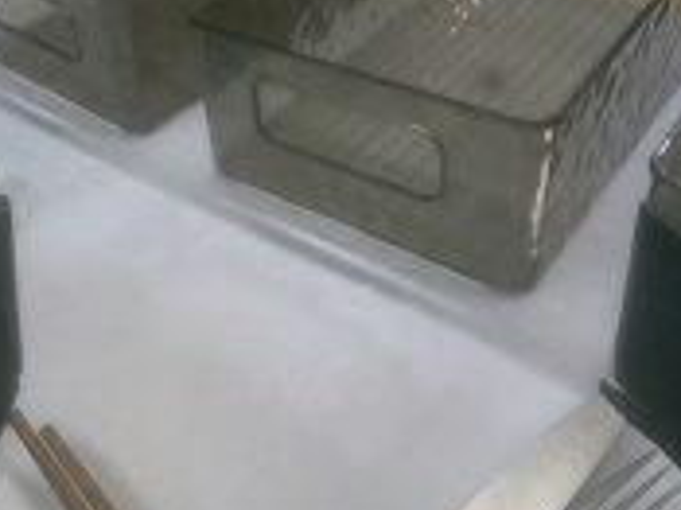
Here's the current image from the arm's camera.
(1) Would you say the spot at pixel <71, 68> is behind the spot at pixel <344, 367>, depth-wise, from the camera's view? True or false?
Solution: True
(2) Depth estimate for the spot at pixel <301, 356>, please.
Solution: About 30.1 centimeters from the camera.
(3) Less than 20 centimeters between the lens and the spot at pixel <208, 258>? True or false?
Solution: False
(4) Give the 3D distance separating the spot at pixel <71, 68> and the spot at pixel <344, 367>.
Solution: Somewhere around 21.4 centimeters.
